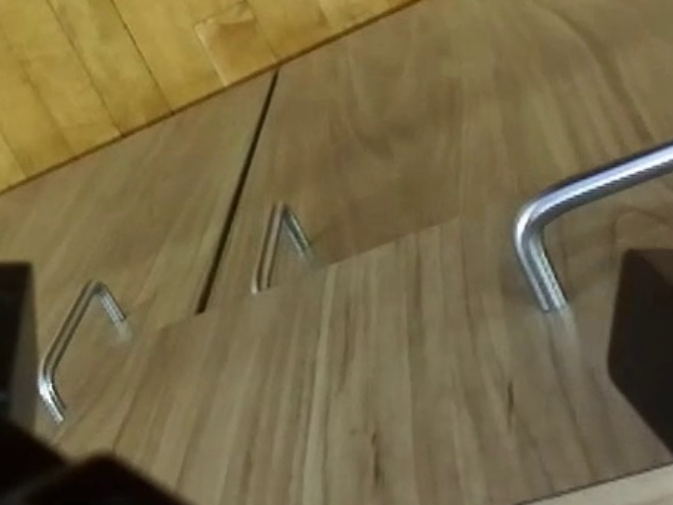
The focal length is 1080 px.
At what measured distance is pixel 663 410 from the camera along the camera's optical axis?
0.16 m

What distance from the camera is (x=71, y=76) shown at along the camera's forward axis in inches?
39.95

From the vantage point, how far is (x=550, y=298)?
357mm

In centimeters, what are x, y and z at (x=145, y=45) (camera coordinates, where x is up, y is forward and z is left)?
(19.5, 100.1, 17.8)

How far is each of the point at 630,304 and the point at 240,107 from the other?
2.436 feet

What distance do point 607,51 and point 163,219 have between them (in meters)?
0.29

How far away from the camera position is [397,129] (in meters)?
0.67

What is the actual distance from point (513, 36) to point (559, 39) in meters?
0.05

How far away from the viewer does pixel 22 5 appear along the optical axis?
38.80 inches

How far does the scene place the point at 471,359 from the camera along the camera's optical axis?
0.35m

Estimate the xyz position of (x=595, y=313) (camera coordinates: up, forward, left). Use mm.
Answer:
(-18, 348, -75)

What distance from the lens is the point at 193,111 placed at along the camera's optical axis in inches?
37.28

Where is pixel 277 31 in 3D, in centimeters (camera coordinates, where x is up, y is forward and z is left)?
(20.2, 99.5, 5.4)

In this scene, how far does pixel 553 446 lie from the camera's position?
302 mm

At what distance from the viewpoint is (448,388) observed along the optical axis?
1.129 ft
